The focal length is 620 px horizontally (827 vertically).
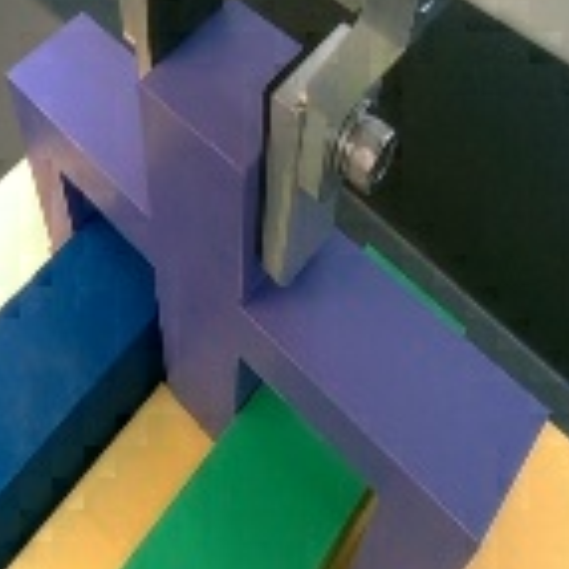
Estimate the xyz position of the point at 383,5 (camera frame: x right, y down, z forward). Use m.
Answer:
(0.017, -0.036, 0.110)

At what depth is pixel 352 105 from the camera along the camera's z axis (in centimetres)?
11.4

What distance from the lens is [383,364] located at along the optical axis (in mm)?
144

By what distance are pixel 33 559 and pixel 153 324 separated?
0.211 feet

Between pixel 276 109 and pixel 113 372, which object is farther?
pixel 113 372

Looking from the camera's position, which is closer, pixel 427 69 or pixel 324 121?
pixel 324 121

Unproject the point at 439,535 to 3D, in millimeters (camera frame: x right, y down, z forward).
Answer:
(32, 40, 135)

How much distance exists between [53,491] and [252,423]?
0.212 ft

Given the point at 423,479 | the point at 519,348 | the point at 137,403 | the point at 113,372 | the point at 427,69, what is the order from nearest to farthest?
the point at 423,479
the point at 113,372
the point at 137,403
the point at 427,69
the point at 519,348

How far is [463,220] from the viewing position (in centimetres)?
29.3

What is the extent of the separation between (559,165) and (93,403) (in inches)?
7.48

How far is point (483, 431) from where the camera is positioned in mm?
138

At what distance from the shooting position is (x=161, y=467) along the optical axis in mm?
194

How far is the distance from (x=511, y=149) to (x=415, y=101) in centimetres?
4.2

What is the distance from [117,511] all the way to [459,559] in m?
0.10

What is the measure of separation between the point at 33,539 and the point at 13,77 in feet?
0.35

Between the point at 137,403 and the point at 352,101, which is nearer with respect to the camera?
the point at 352,101

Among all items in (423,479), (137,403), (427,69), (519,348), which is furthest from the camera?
(519,348)

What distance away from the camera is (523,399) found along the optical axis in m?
0.14

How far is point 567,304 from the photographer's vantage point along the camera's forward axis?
27.7 cm

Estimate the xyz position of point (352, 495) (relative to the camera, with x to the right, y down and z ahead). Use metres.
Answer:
(0.018, 0.043, 0.170)

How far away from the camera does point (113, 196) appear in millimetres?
167

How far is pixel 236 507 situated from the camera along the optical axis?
0.17 metres
